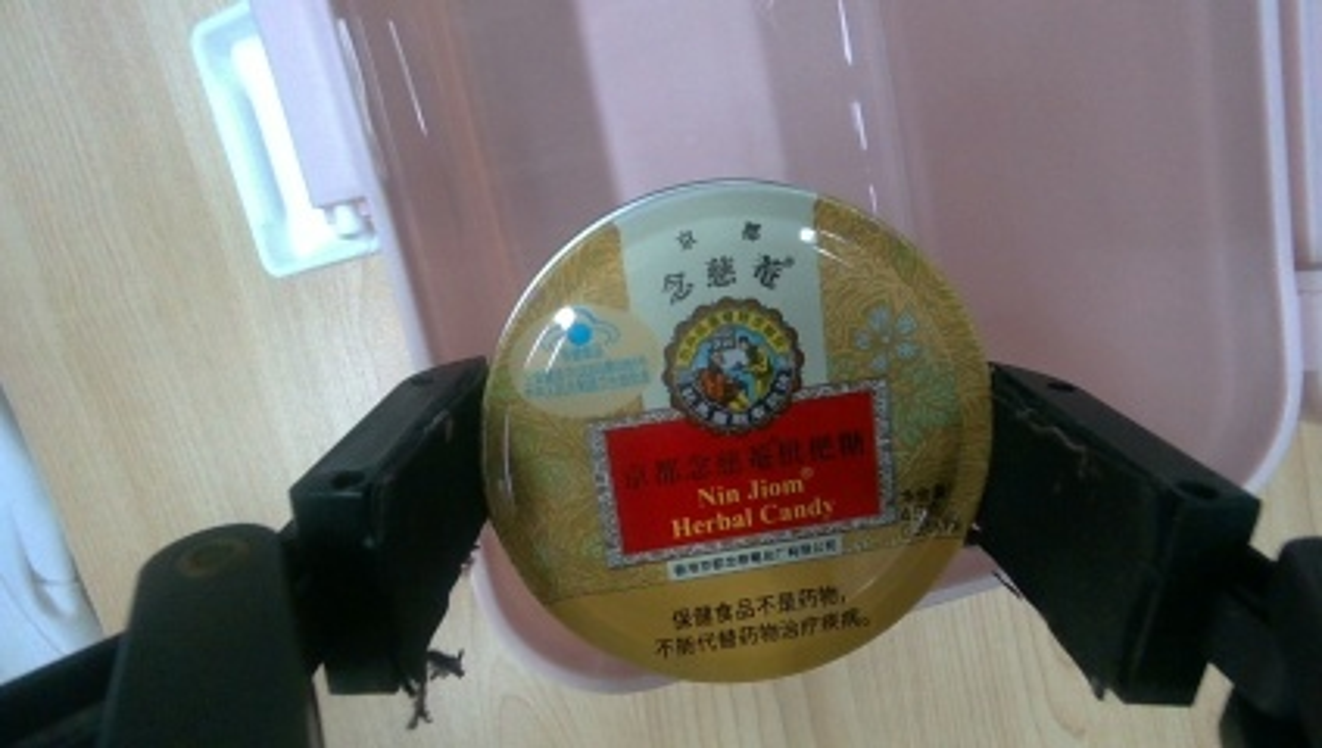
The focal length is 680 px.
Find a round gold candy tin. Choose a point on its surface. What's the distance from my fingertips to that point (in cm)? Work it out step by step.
Where the fingertips would meet: pixel (713, 413), depth ≈ 11.2 cm
Round gold candy tin: pixel (737, 422), depth ≈ 8.2 cm
Ahead = object depth − fingertip depth = 8.2 − 11.2 = -3.0 cm
Right of the fingertips ≈ 0.1 cm
Down from the fingertips ≈ -0.1 cm
Distance = √(ahead² + right² + down²) = √((-3.0)² + 0.1² + (-0.1)²) = 3.0 cm
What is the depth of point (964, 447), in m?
0.086
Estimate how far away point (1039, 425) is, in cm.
8.0
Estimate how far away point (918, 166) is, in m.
0.232
